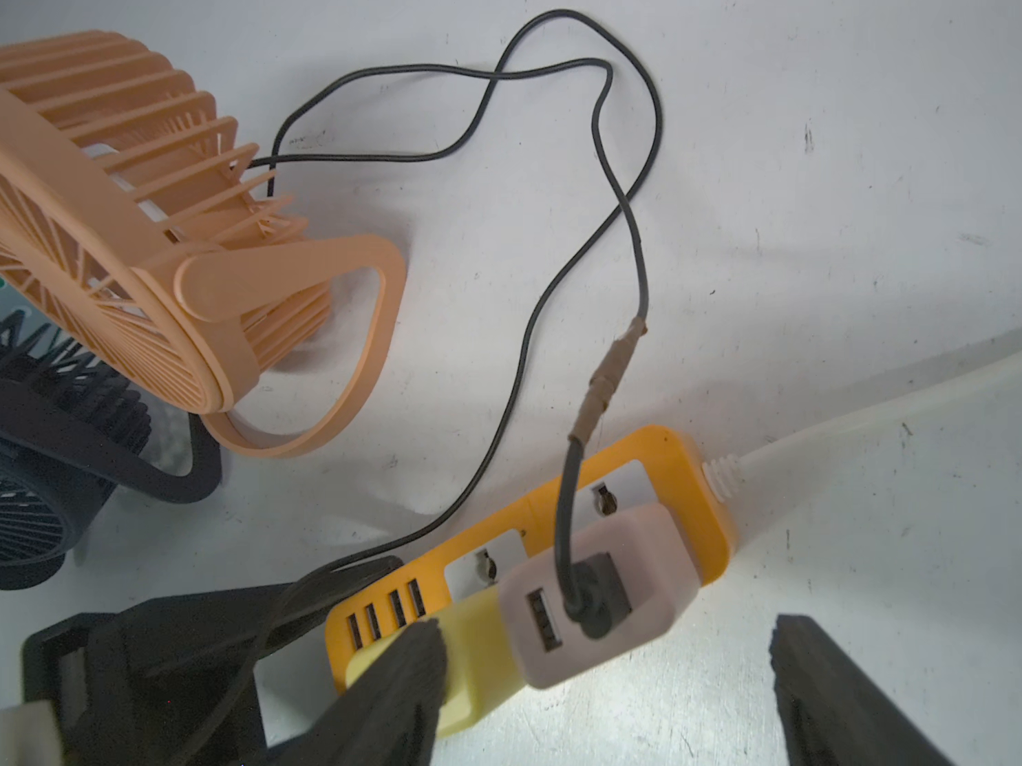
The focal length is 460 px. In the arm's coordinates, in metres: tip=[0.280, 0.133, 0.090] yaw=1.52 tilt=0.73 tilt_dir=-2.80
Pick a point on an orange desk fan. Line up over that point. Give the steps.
Orange desk fan: at (99, 226)
Going straight down, the gripper lands at: (618, 608)
Offset right in the image ~ -0.143 m
Offset up in the image ~ 0.095 m
Image right, in the arm's axes = (cos(yaw), sin(yaw)) = (cos(1.52), sin(1.52)) = (0.051, 0.999)
Image up, in the arm's axes = (-sin(yaw), cos(yaw)) = (-0.999, 0.051)
Move = offset right * image right + offset up * image up = -0.143 * (0.051, 0.999) + 0.095 * (-0.999, 0.051) = (-0.102, -0.138) m
Goal = tip + move = (0.280, 0.133) + (-0.102, -0.138) = (0.178, -0.005) m
Length of the move = sqrt((-0.102)**2 + (-0.138)**2) = 0.172 m
Lined up to begin with (within 0.02 m)? 0.172 >= 0.02, so no
